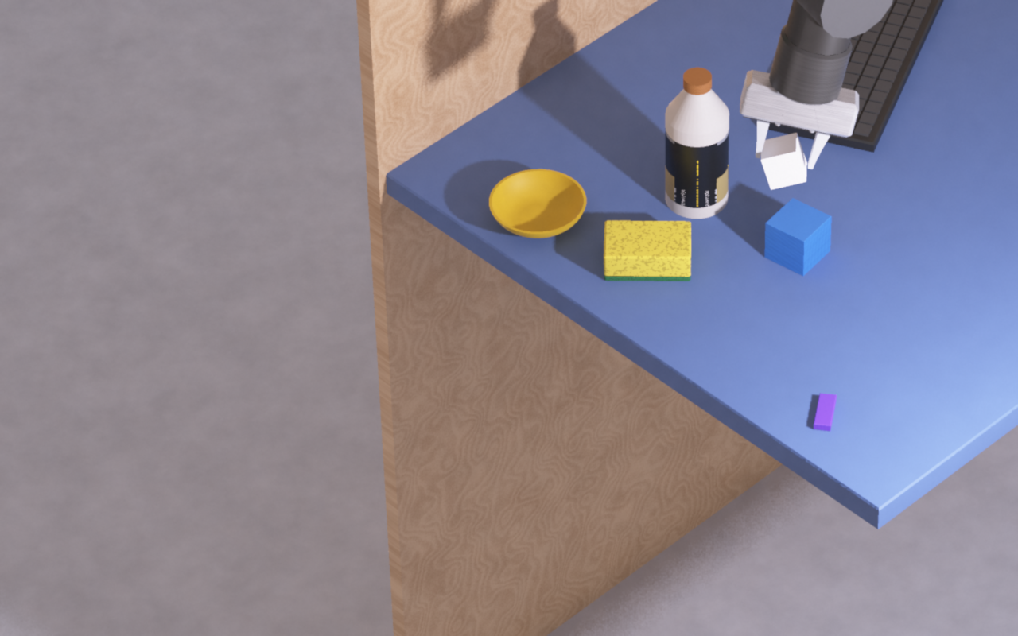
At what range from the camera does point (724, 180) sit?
4.766 meters

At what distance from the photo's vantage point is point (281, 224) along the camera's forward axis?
6.133 metres

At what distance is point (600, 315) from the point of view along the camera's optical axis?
467.4 centimetres

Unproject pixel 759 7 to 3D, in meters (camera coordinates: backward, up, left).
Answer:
(-5.037, 0.347, -0.281)

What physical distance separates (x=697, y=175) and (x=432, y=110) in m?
0.311

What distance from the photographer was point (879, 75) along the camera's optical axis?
16.154ft

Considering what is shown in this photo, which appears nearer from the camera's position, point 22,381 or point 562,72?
point 562,72

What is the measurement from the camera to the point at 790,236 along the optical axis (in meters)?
4.686

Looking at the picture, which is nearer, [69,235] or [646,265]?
[646,265]

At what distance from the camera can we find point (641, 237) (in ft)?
15.450

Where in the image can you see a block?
(783, 160)

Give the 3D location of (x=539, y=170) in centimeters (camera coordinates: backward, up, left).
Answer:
(-480.3, 15.7, -3.3)

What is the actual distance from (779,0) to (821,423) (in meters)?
0.687

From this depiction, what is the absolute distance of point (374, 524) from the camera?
571.1 cm

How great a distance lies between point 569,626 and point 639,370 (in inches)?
14.40

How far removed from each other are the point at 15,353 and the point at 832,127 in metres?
1.830

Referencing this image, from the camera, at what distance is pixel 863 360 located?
4.615 m

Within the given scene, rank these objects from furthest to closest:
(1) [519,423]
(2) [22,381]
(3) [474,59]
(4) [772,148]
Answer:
(2) [22,381]
(1) [519,423]
(3) [474,59]
(4) [772,148]
